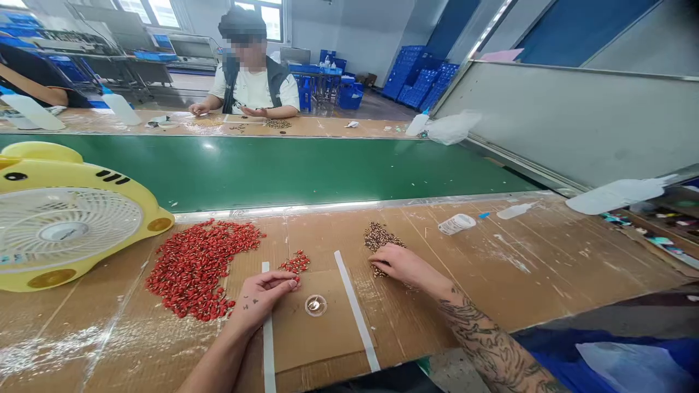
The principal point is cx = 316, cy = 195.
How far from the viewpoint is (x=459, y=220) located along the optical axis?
46.1 cm

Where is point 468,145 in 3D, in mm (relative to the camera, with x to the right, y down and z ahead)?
(965, -422, 1083)

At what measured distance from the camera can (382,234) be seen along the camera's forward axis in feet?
1.553

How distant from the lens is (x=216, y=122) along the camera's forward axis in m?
0.965

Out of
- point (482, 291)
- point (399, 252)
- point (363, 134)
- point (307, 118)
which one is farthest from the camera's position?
point (307, 118)

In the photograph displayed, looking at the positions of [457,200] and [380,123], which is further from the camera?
[380,123]

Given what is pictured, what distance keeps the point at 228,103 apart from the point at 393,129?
3.642 ft

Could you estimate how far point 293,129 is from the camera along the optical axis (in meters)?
0.987

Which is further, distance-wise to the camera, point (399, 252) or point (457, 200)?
point (457, 200)

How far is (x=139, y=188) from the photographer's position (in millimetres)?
331

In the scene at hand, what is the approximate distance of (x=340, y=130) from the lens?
102.8cm

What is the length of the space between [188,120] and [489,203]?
1519mm

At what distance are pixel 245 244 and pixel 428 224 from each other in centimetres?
53.2

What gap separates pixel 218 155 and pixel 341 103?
3.440 metres

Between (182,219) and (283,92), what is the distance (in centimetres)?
112.9

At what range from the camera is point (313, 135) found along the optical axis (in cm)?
96.1

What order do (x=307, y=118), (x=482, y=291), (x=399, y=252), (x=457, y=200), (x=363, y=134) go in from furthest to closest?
(x=307, y=118), (x=363, y=134), (x=457, y=200), (x=482, y=291), (x=399, y=252)

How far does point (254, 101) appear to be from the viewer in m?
1.103

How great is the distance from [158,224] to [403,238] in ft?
2.024

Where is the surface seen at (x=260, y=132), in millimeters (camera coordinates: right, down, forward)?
(-302, -445, 919)

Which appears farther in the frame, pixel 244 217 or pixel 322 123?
pixel 322 123

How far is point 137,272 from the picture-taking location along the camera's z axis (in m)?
0.355

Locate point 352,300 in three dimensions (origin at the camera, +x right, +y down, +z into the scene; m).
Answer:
(0.073, 0.282, 0.346)
